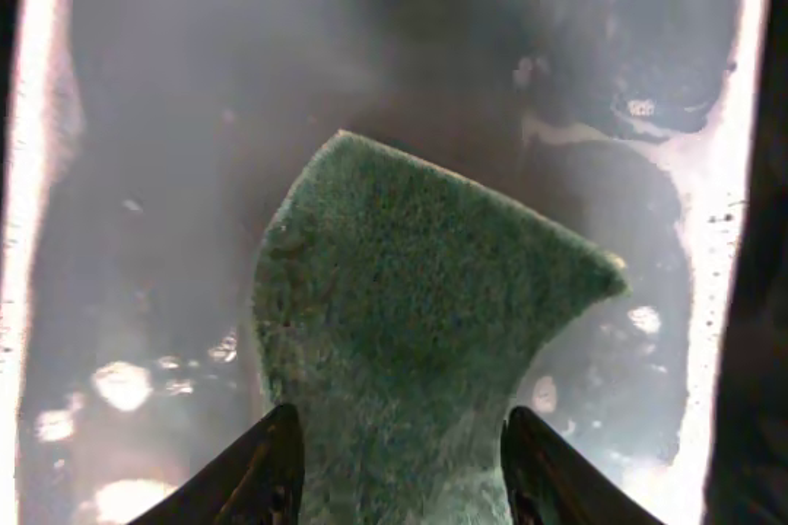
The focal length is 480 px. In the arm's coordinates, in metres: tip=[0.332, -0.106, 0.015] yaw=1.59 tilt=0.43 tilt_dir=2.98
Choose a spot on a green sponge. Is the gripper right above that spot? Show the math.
Green sponge: at (402, 232)
Spot straight below the gripper: (394, 401)
Error right in the image: about 0.002 m
Error up in the image: about 0.040 m
Image right, in the arm's axes = (cos(yaw), sin(yaw)) = (cos(1.59), sin(1.59)) = (-0.019, 1.000)
Image up, in the arm's axes = (-sin(yaw), cos(yaw)) = (-1.000, -0.019)
Move = error right * image right + error up * image up = 0.002 * (-0.019, 1.000) + 0.040 * (-1.000, -0.019) = (-0.040, 0.001) m
New position = tip + move = (0.332, -0.106) + (-0.040, 0.001) = (0.292, -0.105) m
Length of the move = sqrt((-0.040)^2 + 0.001^2) = 0.040 m
Lined up (within 0.02 m)? 0.040 >= 0.02, so no
